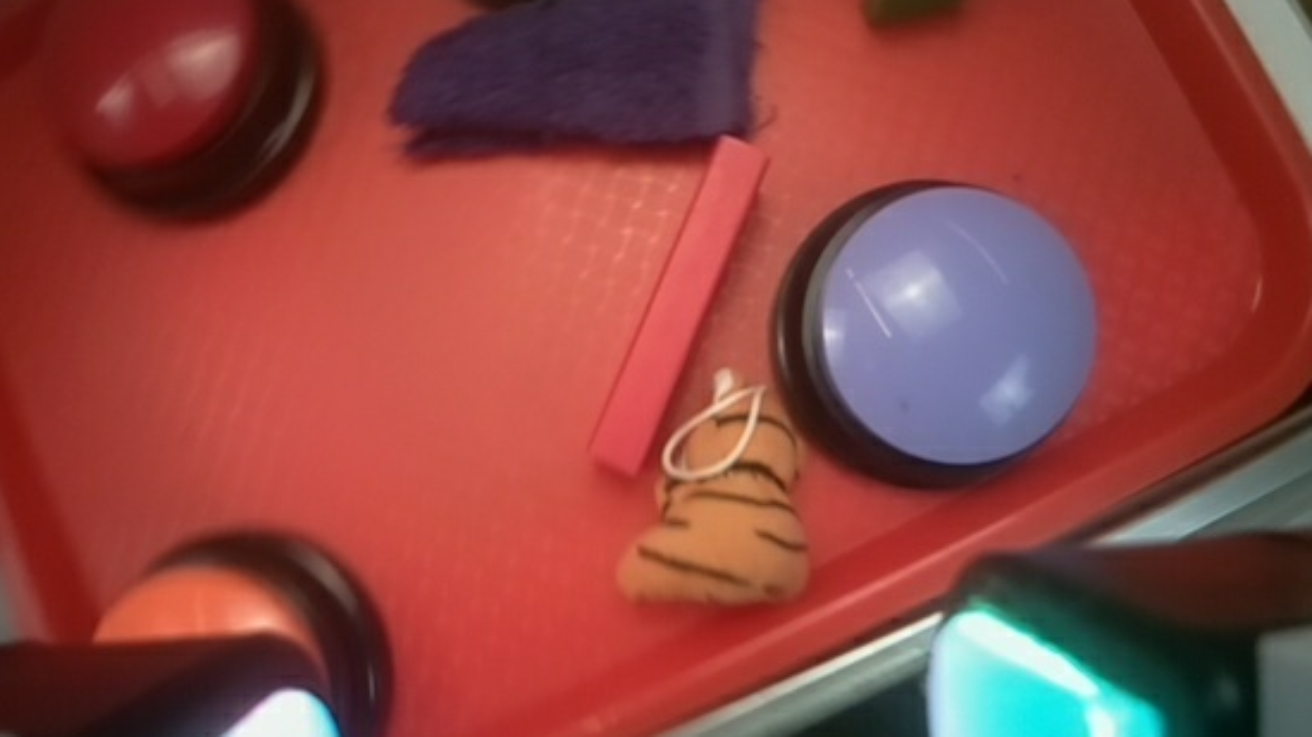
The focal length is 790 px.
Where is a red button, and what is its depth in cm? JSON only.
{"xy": [172, 65], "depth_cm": 21.5}
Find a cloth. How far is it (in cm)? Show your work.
Location: (599, 53)
Edge pixels: (438, 36), (757, 20)
Size in pixels = √((757 − 438)² + (36 − 20)²) = 319 px
Physical size ≈ 9.1 cm
Depth = focal length × physical size / size in pixels = 790 × 9.1 / 319 = 22.5 cm
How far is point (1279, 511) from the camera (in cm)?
21.1
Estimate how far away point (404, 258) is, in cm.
23.6
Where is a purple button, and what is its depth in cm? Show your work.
Location: (941, 325)
Edge pixels: (790, 403), (1076, 260)
Size in pixels = √((1076 − 790)² + (403 − 260)²) = 320 px
Physical size ≈ 8.0 cm
Depth = focal length × physical size / size in pixels = 790 × 8.0 / 320 = 19.8 cm
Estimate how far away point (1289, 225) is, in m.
0.22
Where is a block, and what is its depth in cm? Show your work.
Location: (678, 306)
Edge pixels: (610, 469), (745, 143)
Size in pixels = √((745 − 610)² + (469 − 143)²) = 353 px
Physical size ≈ 9.3 cm
Depth = focal length × physical size / size in pixels = 790 × 9.3 / 353 = 20.8 cm
